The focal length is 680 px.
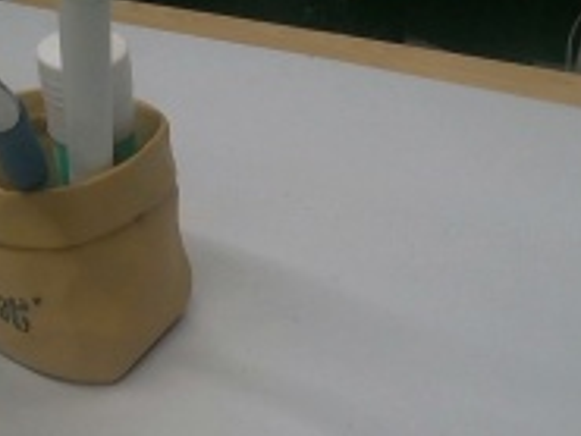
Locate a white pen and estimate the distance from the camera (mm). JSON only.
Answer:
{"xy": [80, 23], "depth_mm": 159}

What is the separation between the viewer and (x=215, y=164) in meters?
0.35

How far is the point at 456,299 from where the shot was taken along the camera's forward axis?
0.850 ft

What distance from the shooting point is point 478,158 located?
34.7 cm

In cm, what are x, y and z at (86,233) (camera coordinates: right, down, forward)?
(-5.8, 0.5, 18.9)

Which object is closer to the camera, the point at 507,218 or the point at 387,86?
the point at 507,218

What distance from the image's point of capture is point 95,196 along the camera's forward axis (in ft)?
0.61

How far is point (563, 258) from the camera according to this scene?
0.913ft

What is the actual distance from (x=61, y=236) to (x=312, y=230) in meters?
0.13

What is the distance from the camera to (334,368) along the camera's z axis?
230 millimetres

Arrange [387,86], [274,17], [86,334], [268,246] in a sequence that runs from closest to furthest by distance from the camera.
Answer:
[86,334]
[268,246]
[387,86]
[274,17]

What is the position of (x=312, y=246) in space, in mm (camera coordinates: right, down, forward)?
(9, 12, 289)

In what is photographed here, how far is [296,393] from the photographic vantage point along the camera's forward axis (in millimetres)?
220

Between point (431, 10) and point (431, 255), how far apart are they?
73.85 inches

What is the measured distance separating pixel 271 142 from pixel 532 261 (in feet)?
0.49

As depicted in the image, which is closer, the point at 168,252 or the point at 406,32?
the point at 168,252

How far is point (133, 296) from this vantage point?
210 millimetres

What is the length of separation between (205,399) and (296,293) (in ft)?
0.20
